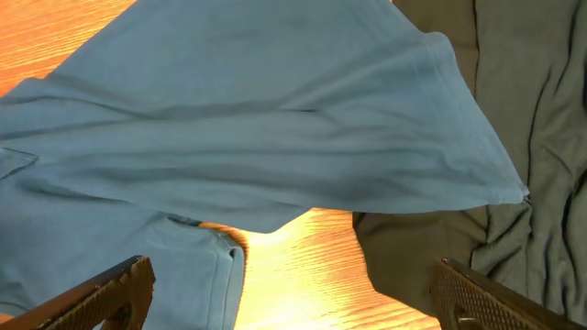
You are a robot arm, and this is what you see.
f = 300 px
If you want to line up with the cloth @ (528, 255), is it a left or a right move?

right

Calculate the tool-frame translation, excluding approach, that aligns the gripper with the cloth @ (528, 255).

right 9.3 inches; down 5.3 inches

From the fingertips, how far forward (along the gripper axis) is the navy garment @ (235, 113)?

10.8 inches

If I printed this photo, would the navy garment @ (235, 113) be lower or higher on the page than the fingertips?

higher

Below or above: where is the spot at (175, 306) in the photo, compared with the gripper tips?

below

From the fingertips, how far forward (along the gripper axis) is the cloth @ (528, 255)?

6.3 inches

